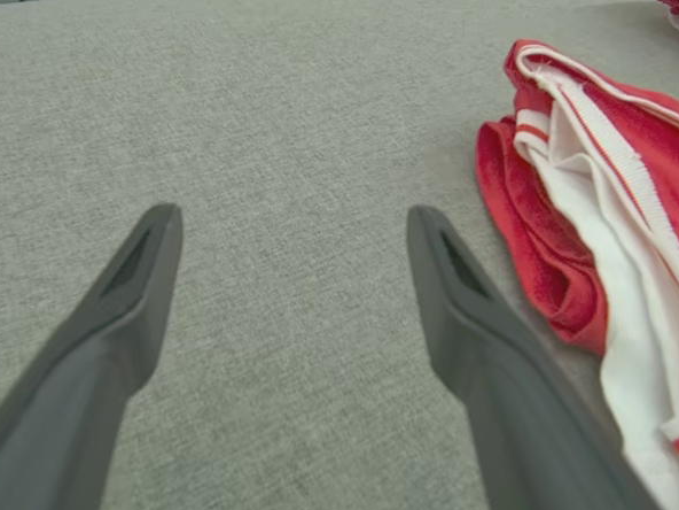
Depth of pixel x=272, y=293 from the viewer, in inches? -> about 6.6in
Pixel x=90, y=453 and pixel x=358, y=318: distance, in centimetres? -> about 10.6cm
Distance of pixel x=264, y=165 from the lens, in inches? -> about 8.1in
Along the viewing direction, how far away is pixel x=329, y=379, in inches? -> about 6.1in
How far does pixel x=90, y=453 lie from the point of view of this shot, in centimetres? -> about 6.8cm
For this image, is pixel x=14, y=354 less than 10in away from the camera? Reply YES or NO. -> YES
